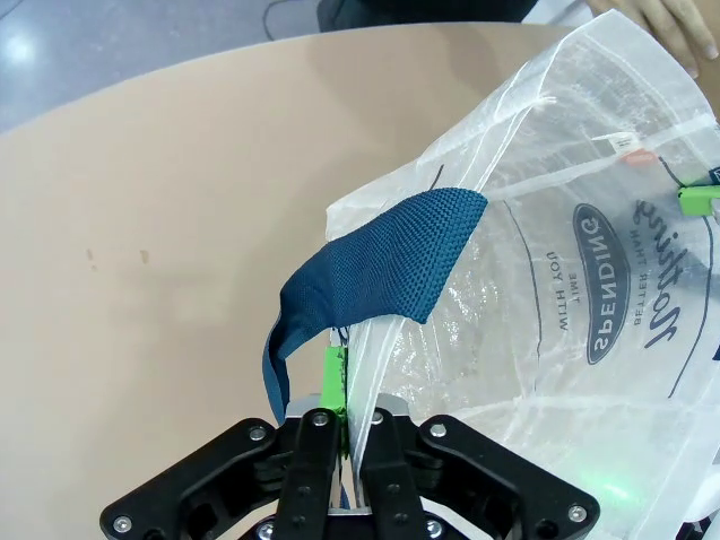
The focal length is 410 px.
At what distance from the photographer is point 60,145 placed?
0.35 m

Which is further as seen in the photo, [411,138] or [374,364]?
[411,138]

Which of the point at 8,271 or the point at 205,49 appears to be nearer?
the point at 8,271

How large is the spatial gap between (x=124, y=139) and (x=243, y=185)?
0.471 ft

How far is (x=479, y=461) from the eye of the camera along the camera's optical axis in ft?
0.30

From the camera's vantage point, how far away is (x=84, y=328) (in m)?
0.34

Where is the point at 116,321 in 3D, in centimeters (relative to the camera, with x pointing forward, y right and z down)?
(35.0, -23.7, 4.9)

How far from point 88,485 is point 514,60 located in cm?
76.0

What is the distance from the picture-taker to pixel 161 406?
35.1cm

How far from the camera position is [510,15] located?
54.3cm

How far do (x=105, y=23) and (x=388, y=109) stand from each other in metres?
1.39

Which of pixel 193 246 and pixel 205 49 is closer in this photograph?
pixel 193 246

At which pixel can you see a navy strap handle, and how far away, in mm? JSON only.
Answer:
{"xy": [382, 258], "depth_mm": 122}

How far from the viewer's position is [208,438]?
0.36m

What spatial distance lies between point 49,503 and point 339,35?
63.9 centimetres

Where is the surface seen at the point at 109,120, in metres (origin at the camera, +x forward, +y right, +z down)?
(0.367, -0.271, -0.165)

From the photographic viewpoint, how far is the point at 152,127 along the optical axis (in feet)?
1.25

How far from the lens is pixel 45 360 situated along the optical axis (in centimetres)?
31.9
